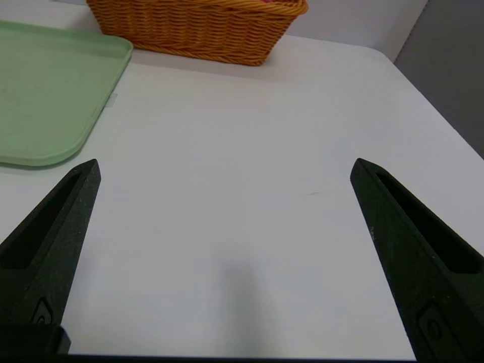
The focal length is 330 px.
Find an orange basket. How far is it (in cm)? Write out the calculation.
Position in the image: (224, 31)
Edge pixels: (103, 32), (284, 32)
Span in the image = 284 - 103 = 181 px
Real span ≈ 23.7 cm
Depth = focal length * real span / span in the image = 330 * 23.7 / 181 = 43.2 cm
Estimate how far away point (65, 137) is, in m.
0.286
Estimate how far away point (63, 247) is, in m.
0.086
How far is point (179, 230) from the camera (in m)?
0.229
